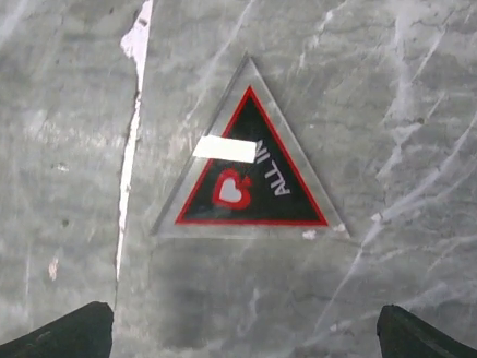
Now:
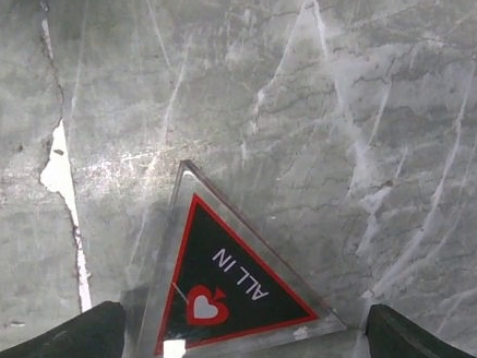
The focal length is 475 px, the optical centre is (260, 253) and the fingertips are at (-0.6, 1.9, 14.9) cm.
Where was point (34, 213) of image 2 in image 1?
[106, 71]
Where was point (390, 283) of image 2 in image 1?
[398, 212]
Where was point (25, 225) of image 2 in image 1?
[95, 79]
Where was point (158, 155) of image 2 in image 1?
[227, 46]
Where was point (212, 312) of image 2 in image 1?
[236, 196]
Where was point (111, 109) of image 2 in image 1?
out of view
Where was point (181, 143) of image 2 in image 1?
[250, 40]
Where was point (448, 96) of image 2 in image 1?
out of view
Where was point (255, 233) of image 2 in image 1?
[293, 135]
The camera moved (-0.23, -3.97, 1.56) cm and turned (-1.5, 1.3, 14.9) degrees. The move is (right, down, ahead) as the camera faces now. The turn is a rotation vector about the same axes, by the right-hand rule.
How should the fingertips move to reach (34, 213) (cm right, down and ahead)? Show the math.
Same point in image 1: (106, 71)
Lens distortion: small
Corrected for the turn = (106, 71) rotated by (1.5, -1.3, -14.9) degrees = (48, 103)
Parallax in y = 103 - 213 = -110 px
Pixels from centre = 103 - 253 = -150 px
Depth = (focal length * move down - pixels from centre * move ahead) / parallax = (475 * (-3.97) - (-150) * 1.56) / (-110) = (-1885.75 - (-234)) / (-110) = -1651.75 / (-110) = 15.0 cm
Right of the camera = (x - centre x) * depth / focal length = (34 - 260) * 15.0 / 475 = -7.1 cm
Down from the camera = (y - centre y) * depth / focal length = (213 - 253) * 15.0 / 475 = -1.3 cm
Offset = (right, down, depth) - fingertips = (-7.1, -1.3, 15.0) - (-0.6, 1.9, 14.9) = (-6.5, -3.2, 0.1) cm
Between the fingers? no
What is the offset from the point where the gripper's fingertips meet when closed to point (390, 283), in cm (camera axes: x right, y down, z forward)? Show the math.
Same point in image 1: (398, 212)
Lens distortion: small
Corrected for the turn = (398, 212) rotated by (1.5, -1.3, -14.9) degrees = (370, 167)
Parallax in y = 167 - 283 = -116 px
Pixels from centre = 167 - 253 = -86 px
Depth = (focal length * move down - pixels from centre * move ahead) / parallax = (475 * (-3.97) - (-86) * 1.56) / (-116) = (-1885.75 - (-134.16)) / (-116) = -1751.59 / (-116) = 15.1 cm
Right of the camera = (x - centre x) * depth / focal length = (390 - 260) * 15.1 / 475 = 4.1 cm
Down from the camera = (y - centre y) * depth / focal length = (283 - 253) * 15.1 / 475 = 1.0 cm
Offset = (right, down, depth) - fingertips = (4.1, 1.0, 15.1) - (-0.6, 1.9, 14.9) = (4.7, -0.9, 0.2) cm
Between the fingers? maybe
